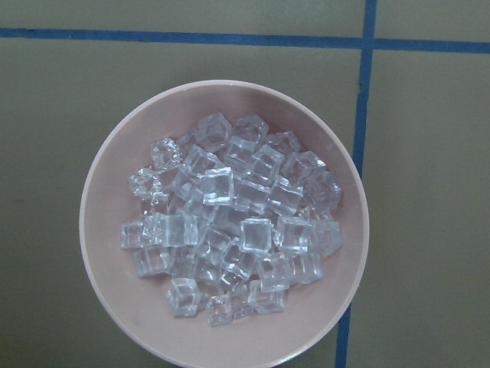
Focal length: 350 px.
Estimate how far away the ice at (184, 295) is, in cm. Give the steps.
Actual span ≈ 3.0 cm
Opposite edges: (184, 278), (184, 316)
Apparent span = 316 - 278 = 38 px
Distance from the camera = focal length × actual span / apparent span = 350 × 3.0 / 38 = 27.6 cm
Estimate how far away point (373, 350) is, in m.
0.33
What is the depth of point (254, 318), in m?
0.29
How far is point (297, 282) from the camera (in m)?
0.29
